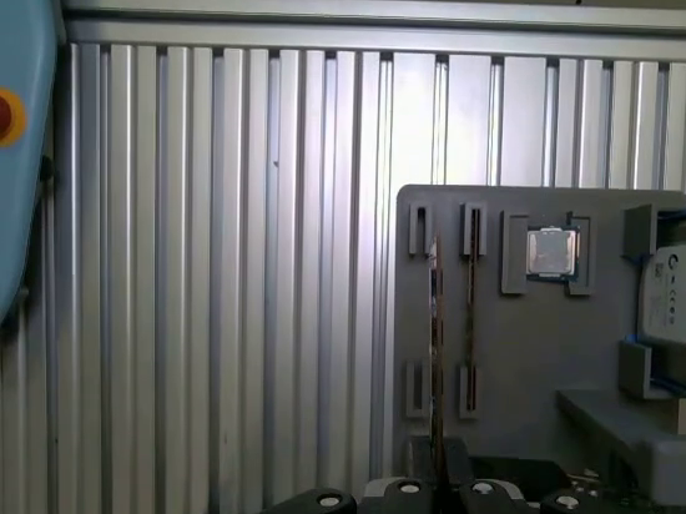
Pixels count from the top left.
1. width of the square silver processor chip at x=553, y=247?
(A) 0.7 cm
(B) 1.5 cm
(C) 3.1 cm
C
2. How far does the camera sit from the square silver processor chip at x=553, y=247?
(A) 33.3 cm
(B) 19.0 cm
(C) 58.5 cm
A
